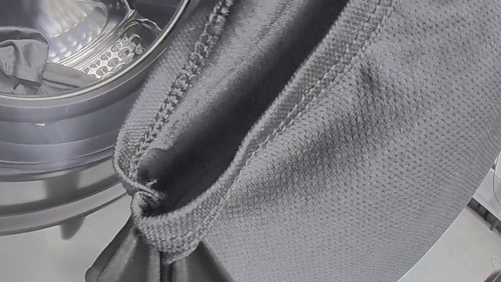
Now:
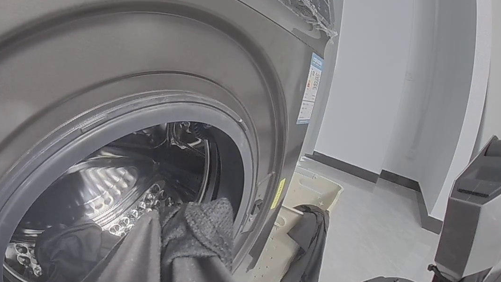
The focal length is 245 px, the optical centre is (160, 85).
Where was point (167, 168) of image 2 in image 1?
[143, 6]
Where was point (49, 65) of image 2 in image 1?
out of view
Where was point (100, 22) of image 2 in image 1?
out of view
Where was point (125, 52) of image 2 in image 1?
out of view
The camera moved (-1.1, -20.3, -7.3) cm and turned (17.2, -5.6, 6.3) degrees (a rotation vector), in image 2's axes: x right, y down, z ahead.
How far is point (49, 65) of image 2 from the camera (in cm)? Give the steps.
Same point in image 1: out of view, so can't triangulate
Depth by eye ≈ 13.6 cm
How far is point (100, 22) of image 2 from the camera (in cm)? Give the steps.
Same point in image 1: out of view, so can't triangulate
Depth by eye ≈ 14.8 cm
